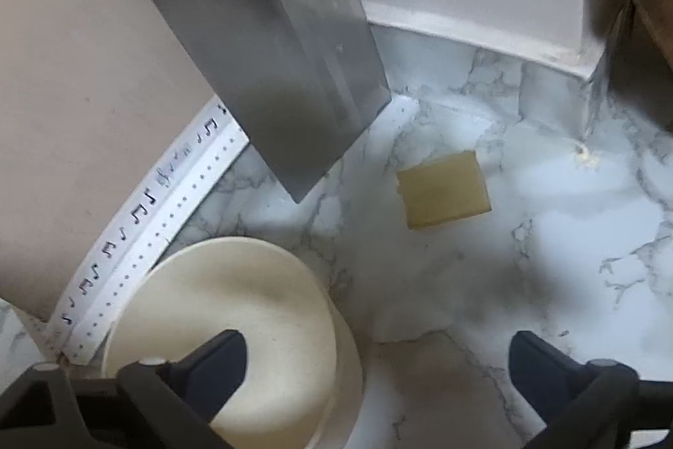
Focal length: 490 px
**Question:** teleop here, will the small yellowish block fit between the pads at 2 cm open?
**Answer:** nope

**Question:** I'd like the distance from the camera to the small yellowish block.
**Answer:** 24.6 cm

